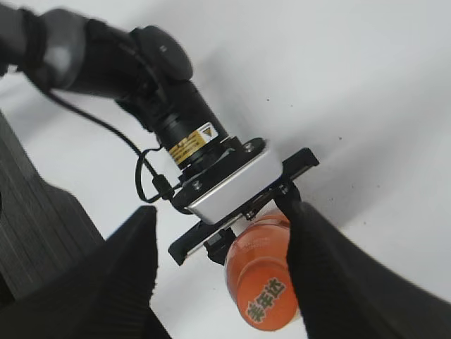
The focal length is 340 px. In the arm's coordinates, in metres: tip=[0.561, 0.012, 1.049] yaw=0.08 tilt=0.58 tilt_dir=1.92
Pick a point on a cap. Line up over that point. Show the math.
Cap: pixel (270, 308)
Spot straight below the gripper: (255, 212)
Error right in the image ≈ 0.015 m
Error up in the image ≈ -0.038 m
Image right, in the arm's axes = (cos(yaw), sin(yaw)) = (cos(0.08), sin(0.08)) = (0.997, 0.080)
Image up, in the arm's axes = (-sin(yaw), cos(yaw)) = (-0.080, 0.997)
Move = error right * image right + error up * image up = 0.015 * (0.997, 0.080) + (-0.038) * (-0.080, 0.997) = (0.018, -0.037) m
Target = tip + move = (0.561, 0.012) + (0.018, -0.037) = (0.579, -0.025) m
Length of the move = sqrt(0.018^2 + (-0.037)^2) = 0.041 m
Lined up already (within 0.02 m)? 0.041 >= 0.02, so no
